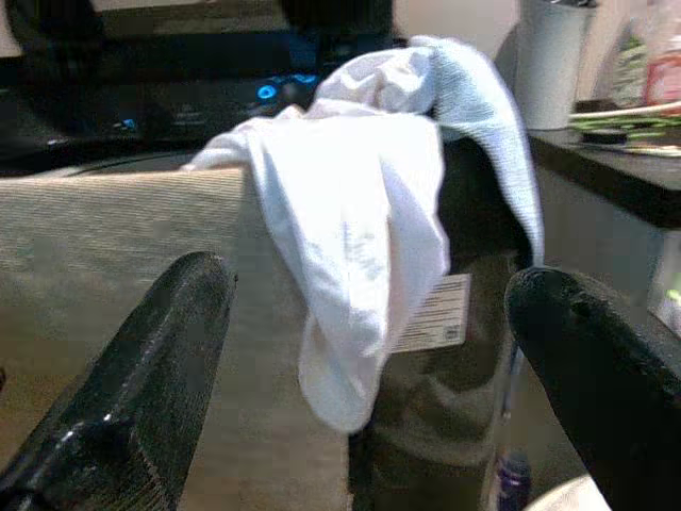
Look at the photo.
> Pixel (501,413) and the hanging white garment at (362,235): which one is nearer to the camera?
the hanging white garment at (362,235)
> Compute the depth difference, pixel (262,419) minus pixel (147,258).
about 4.4 cm
> Estimate depth: pixel (388,451).
about 31.8 cm
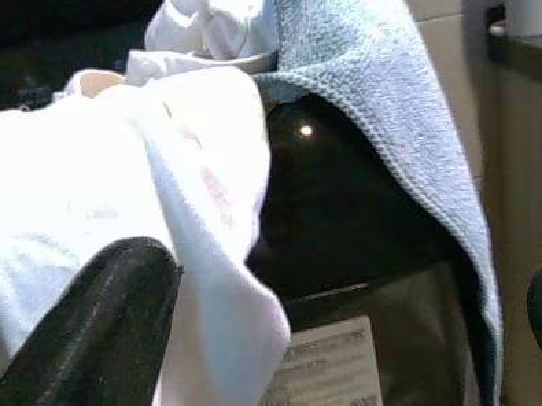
> Pixel (176,41) and the pale blue cloth at (364,62): which one is nearer to the camera?
the pale blue cloth at (364,62)
> Estimate depth: pixel (325,305).
about 20.5 cm
